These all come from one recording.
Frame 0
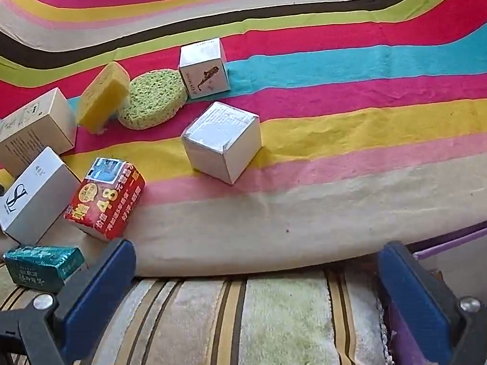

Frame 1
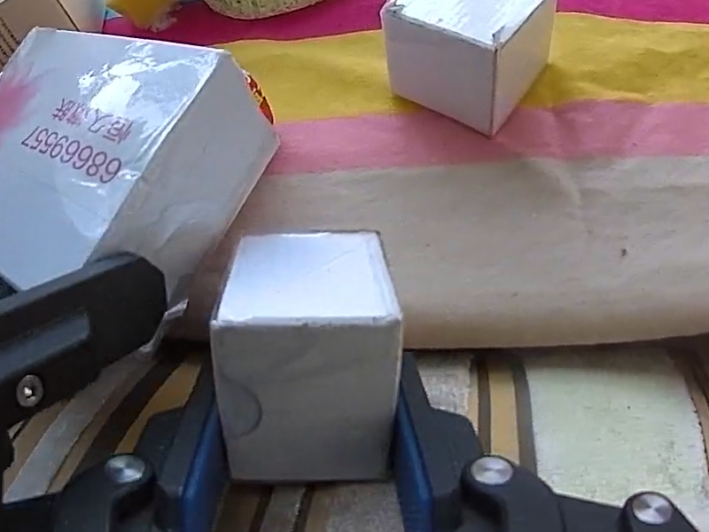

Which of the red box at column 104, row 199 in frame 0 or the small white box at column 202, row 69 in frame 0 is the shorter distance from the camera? Looks like the red box.
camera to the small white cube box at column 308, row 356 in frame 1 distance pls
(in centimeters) About 9.1 cm from the camera.
